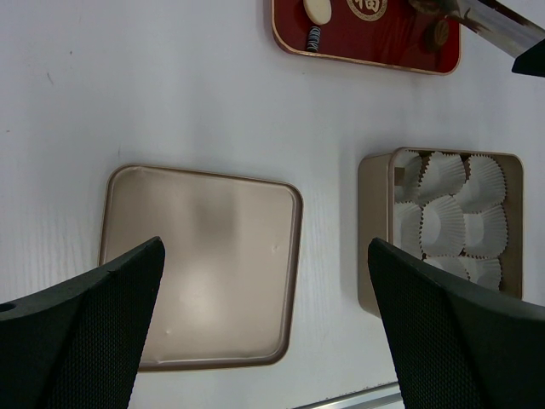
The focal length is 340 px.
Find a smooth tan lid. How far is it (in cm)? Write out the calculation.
Position in the image: (227, 230)
Edges: (187, 368), (206, 174)
Size in pixels = √((206 − 187)² + (368 − 174)²) = 195 px
Actual size ≈ 18.7 cm
Depth = focal length × actual size / size in pixels = 340 × 18.7 / 195 = 32.6 cm
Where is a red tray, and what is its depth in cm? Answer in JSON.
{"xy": [385, 37], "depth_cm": 38.5}
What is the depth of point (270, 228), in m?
0.344
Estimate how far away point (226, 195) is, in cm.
33.0
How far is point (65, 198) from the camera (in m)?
0.284
